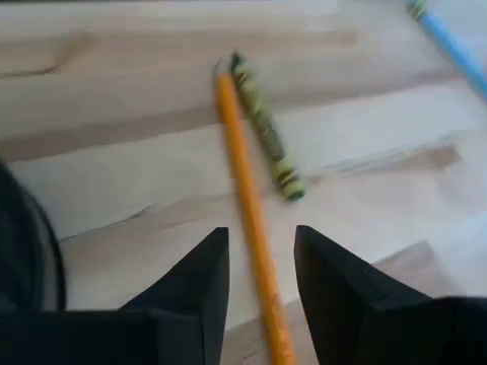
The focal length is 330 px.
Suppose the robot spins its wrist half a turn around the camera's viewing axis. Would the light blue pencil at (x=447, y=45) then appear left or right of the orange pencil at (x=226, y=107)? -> Left.
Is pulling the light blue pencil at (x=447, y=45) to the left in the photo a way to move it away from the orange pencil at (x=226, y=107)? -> No.
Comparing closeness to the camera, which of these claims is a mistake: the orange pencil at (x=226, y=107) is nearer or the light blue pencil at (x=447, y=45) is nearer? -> The light blue pencil is nearer.
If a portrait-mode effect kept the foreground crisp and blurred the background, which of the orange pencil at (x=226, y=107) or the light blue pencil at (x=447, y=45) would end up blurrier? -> The light blue pencil.
